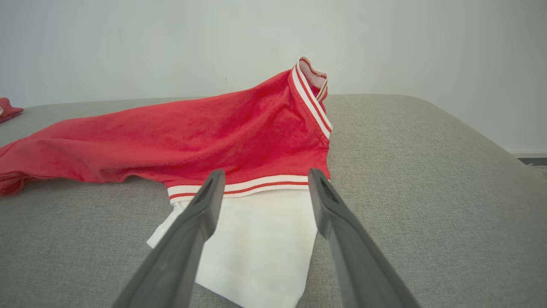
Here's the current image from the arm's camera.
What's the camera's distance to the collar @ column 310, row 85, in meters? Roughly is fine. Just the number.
0.27
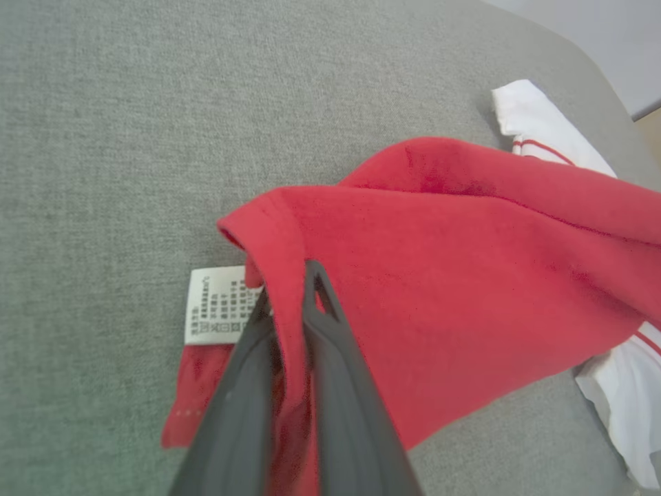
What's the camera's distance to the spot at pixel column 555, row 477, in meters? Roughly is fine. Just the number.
0.18
